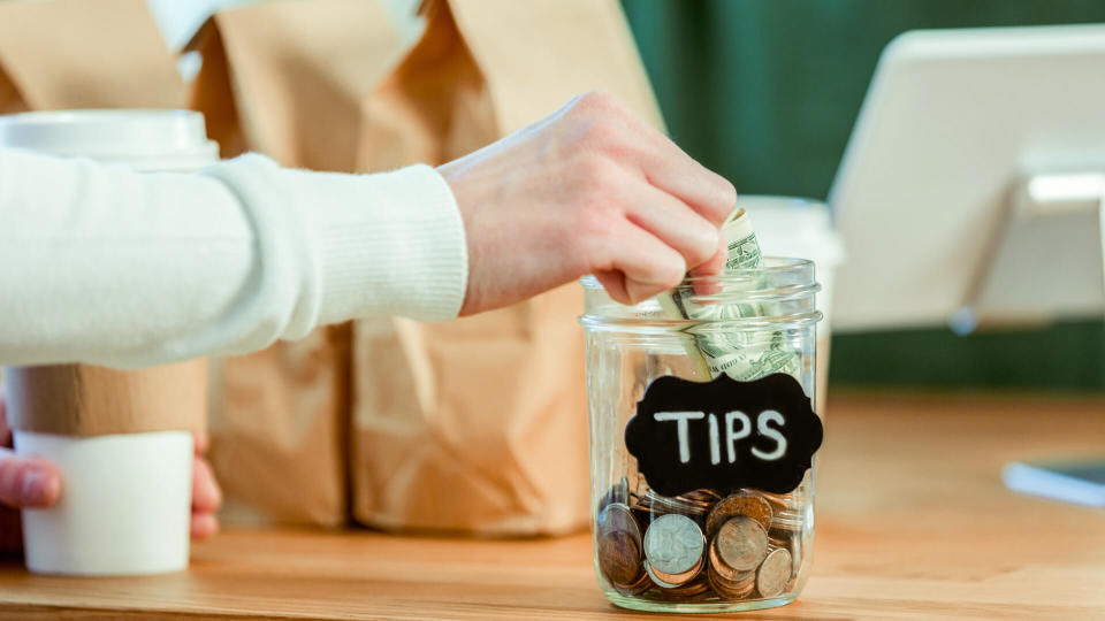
From the lens, the dollar bill located at 723,340 is about 84.0 centimetres away.
The scene depth at the coin pile located at 699,543 is 81.8 centimetres.
The distance separating the white paper coffee cup located at 111,503 and the coin pile located at 699,543 is roughly 27.7 centimetres.
As the crow flies, the spot at pixel 757,514 to the dollar bill located at 723,340 is 6.9 centimetres.
The segment joining the spot at pixel 236,409 and the spot at pixel 244,194 has a length of 33.1 centimetres.
